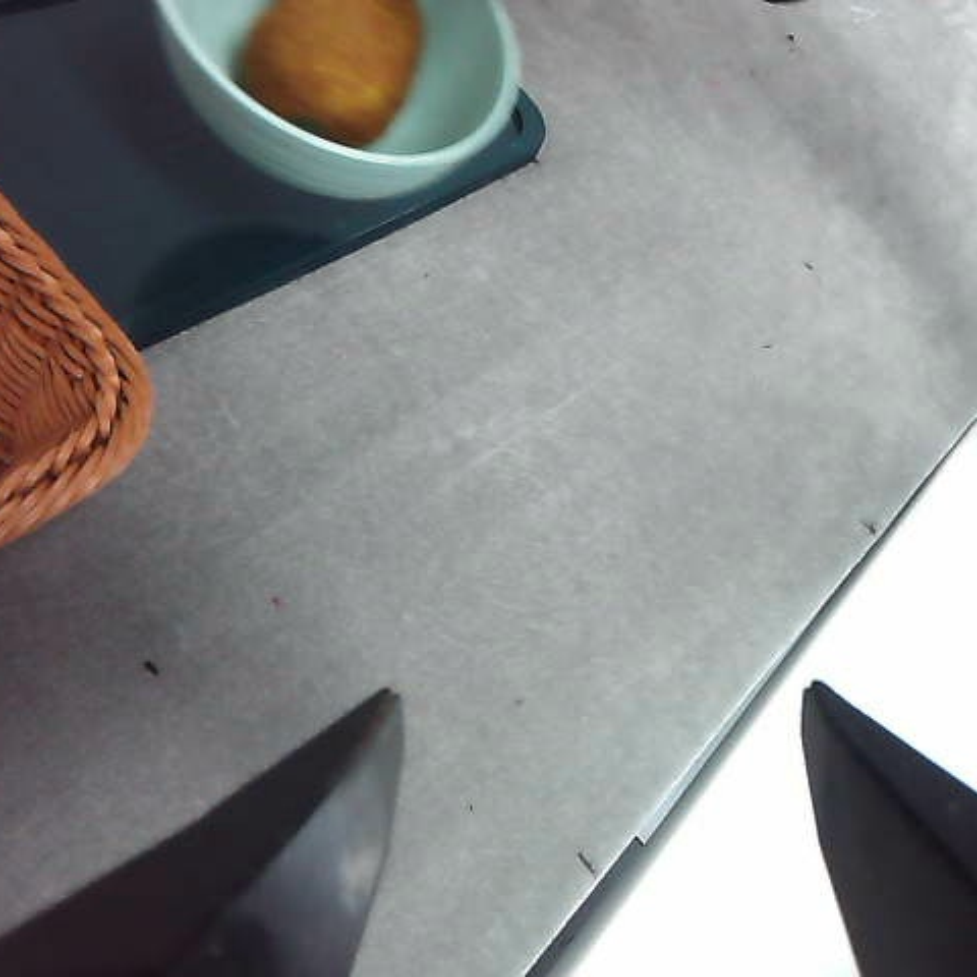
What lateral offset separates the black tray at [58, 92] from the gripper's fingertips? Answer: left: 215 mm
How far does the TCP still need to travel forward to reach the level of the brown wicker basket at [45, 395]? Answer: roughly 161 mm
The bowl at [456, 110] - right of the hand or not? Return a boolean. Answer: false
